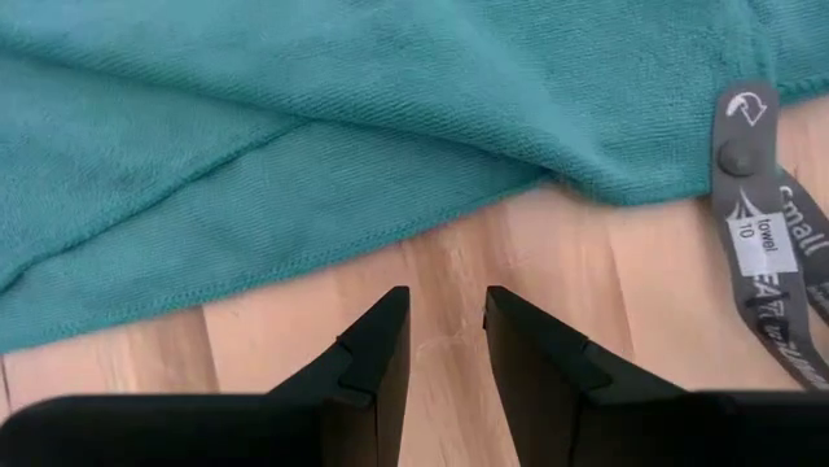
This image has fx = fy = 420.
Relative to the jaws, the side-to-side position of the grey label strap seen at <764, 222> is 9.0 centimeters right.
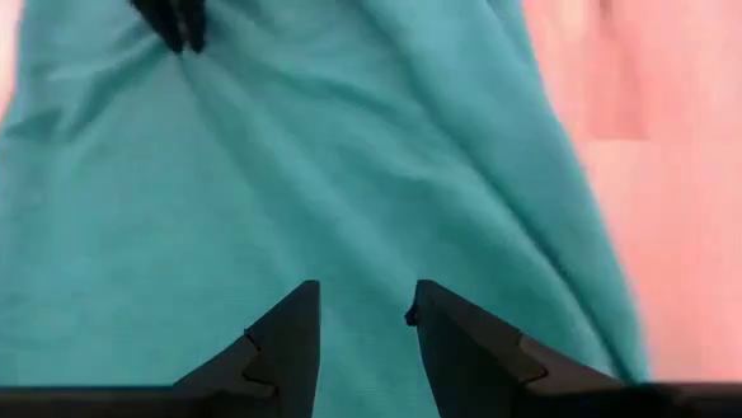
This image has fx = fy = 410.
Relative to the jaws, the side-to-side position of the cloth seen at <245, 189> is 5.7 centimeters left.
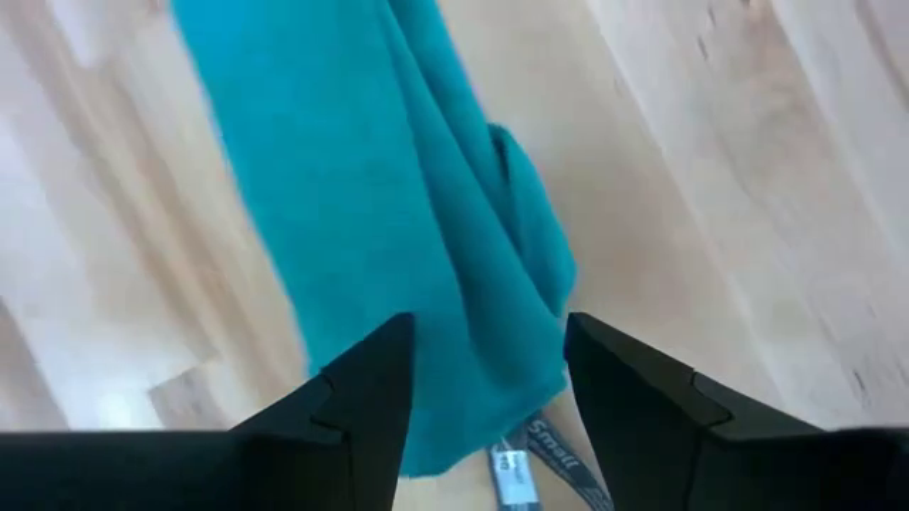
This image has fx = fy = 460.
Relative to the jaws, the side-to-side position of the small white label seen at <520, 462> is 1.3 centimeters right.
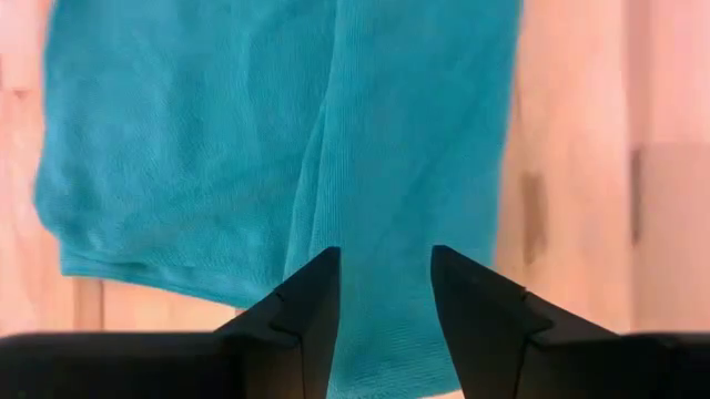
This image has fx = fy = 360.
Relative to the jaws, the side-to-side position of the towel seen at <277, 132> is 4.6 centimeters left.
